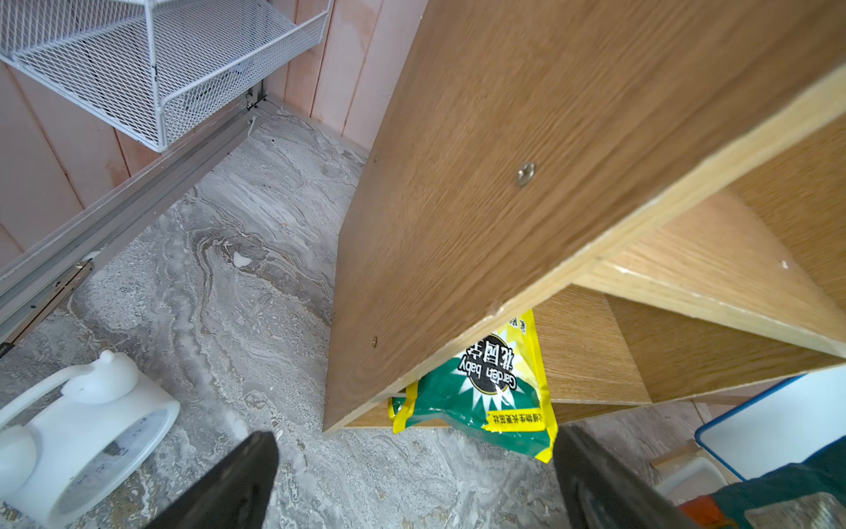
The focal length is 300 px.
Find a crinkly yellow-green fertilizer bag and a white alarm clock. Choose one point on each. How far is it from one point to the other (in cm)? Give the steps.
Crinkly yellow-green fertilizer bag: pixel (486, 392), depth ≈ 19.3 cm
White alarm clock: pixel (75, 452), depth ≈ 17.6 cm
Offset across the image ≈ 25.1 cm
Depth offset = 19.3 - 17.6 = 1.7 cm
Straight-line distance = √(offset across the image² + depth offset²) = √(25.1² + 1.7²) = 25.2 cm
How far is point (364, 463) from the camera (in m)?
0.318
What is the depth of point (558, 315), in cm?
30.4
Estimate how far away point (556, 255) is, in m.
0.085
